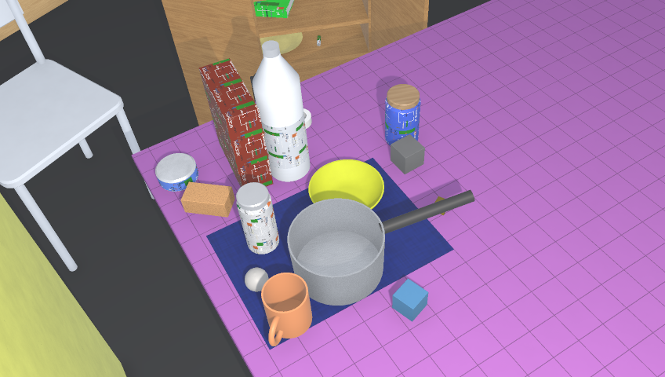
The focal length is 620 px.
> Depth estimate for the cube at <407, 154>, please. No need to be exact. Say it as you would aloud.
One hundred twenty-six centimetres.
> Quick one: depth of the bottle at <281, 115>? No need to be exact. Say it as you would aloud.
One hundred sixteen centimetres.
> depth from camera for the pot at <349, 245>
No need to be exact. Say it as you would aloud.
One hundred eighteen centimetres.
> Could you estimate how far the surface at <337, 214> is from the camera? No need to be exact. Say it as you would aloud.
One hundred seventeen centimetres.
